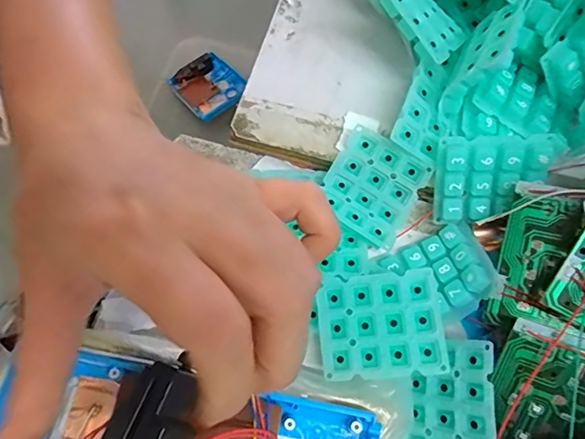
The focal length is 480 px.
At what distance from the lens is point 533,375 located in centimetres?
21.5

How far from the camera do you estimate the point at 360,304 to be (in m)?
0.244

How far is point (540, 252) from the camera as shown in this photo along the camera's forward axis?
0.769ft

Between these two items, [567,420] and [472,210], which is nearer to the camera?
[567,420]

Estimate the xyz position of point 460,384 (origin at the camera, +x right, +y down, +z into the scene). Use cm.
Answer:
(7.8, 7.7, 22.2)

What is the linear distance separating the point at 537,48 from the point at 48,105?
24.8 centimetres

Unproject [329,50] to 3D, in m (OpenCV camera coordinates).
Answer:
(0.024, -0.110, 0.310)

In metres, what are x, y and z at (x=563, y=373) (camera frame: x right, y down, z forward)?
(0.120, 0.068, 0.211)

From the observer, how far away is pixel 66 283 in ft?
0.535

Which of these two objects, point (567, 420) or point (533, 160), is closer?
point (567, 420)

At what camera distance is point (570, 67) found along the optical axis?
242mm

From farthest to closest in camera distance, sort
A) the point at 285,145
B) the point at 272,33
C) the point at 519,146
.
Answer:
the point at 272,33, the point at 285,145, the point at 519,146

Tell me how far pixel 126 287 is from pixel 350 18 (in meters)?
0.251

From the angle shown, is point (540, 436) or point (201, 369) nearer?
point (201, 369)

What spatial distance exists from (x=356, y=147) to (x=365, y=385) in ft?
0.423

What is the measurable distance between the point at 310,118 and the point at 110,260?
0.573 feet

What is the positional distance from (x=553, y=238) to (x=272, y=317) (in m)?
0.161

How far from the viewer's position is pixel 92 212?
15.3 cm

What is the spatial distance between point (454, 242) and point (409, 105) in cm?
7.9

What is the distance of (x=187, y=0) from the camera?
3.220ft

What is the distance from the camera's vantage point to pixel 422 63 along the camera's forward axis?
26.3cm

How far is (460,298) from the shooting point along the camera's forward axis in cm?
24.7

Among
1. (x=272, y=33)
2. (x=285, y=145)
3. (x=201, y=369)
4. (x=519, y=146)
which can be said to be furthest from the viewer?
(x=272, y=33)
